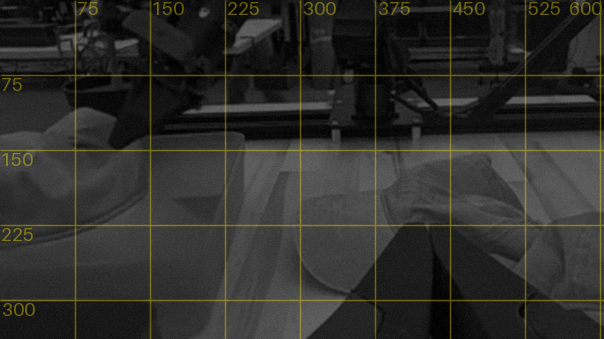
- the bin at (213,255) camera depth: 40.6 centimetres
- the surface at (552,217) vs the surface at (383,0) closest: the surface at (552,217)
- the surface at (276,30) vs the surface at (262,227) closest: the surface at (262,227)
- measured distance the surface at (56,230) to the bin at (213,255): 10.3 centimetres
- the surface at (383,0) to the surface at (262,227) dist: 34.1 centimetres
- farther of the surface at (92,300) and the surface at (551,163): the surface at (551,163)
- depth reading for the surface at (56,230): 39.6 centimetres
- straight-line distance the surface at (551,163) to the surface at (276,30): 205.4 centimetres
